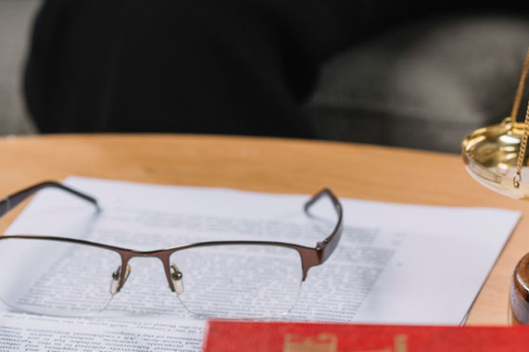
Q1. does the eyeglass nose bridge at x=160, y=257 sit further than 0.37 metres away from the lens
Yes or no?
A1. yes

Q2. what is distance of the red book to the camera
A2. ~0.555 metres

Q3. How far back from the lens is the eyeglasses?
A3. ~0.725 metres

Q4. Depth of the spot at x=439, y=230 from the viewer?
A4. ~0.771 metres

